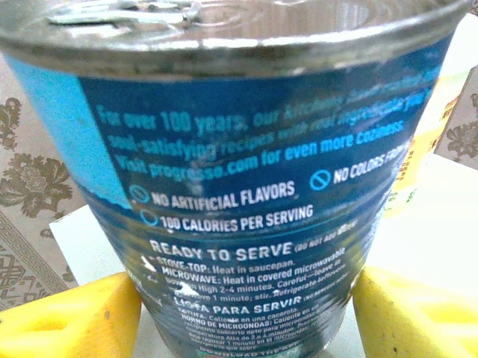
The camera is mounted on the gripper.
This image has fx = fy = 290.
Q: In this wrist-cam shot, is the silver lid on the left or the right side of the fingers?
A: left
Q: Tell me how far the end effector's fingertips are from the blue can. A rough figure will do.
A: ~3 inches
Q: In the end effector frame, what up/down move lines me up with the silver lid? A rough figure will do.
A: up 3 inches
